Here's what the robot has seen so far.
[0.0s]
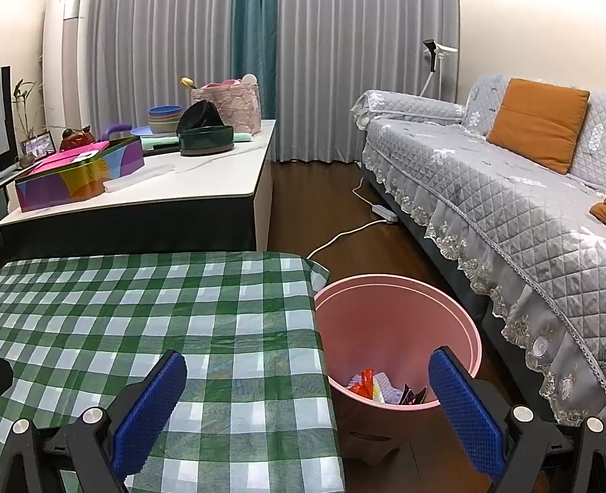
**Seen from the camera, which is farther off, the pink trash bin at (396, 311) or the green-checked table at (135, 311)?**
the pink trash bin

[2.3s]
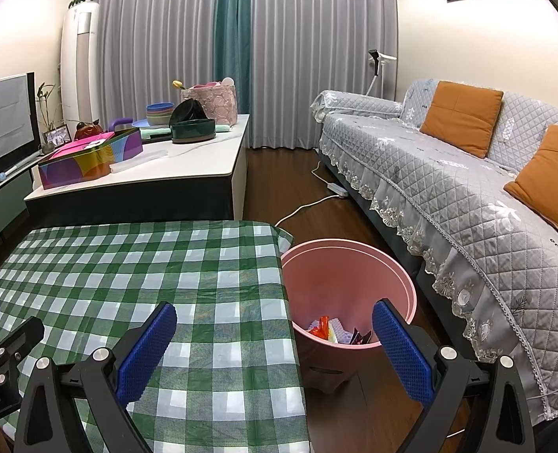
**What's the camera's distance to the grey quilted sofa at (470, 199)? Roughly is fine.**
~427 mm

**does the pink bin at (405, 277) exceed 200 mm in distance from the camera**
yep

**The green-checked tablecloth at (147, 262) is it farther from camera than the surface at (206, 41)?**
nope

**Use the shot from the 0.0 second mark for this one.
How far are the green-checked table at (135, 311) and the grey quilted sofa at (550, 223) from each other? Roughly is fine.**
~691 mm

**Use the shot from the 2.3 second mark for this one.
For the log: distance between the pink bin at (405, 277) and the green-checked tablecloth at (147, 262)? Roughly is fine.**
~444 mm

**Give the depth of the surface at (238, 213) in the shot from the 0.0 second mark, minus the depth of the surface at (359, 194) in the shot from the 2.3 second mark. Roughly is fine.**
-662 mm

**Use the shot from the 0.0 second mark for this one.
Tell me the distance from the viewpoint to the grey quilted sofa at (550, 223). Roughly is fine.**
~413 mm

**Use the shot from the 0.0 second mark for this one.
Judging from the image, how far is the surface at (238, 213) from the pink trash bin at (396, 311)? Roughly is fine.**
~303 mm

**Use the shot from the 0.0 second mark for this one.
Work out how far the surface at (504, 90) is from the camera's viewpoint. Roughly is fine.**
~1217 mm

